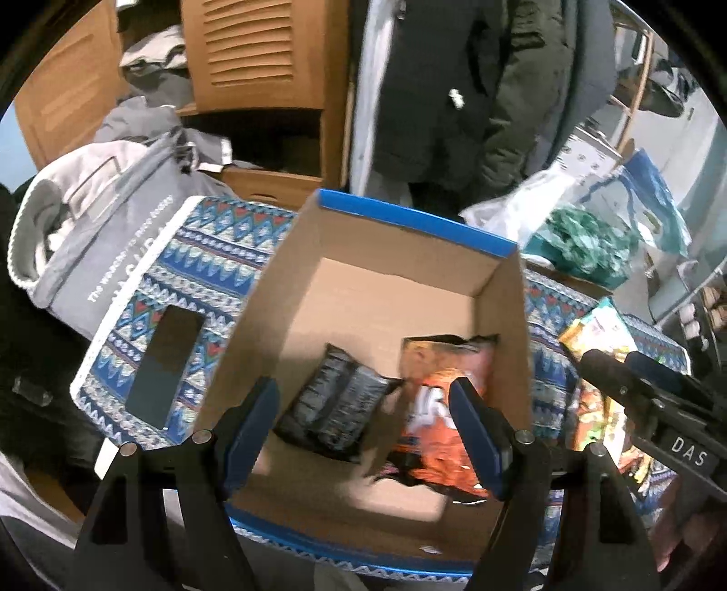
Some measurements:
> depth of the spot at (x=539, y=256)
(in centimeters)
I'd estimate 46.1 centimeters.
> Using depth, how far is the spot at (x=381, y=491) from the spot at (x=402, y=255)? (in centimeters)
26.4 centimeters
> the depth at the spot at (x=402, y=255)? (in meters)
Close to 0.329 meters.
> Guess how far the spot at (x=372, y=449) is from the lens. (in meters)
About 0.255 meters from the camera.
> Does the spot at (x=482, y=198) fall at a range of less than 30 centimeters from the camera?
no
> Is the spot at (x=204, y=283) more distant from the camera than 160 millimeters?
yes
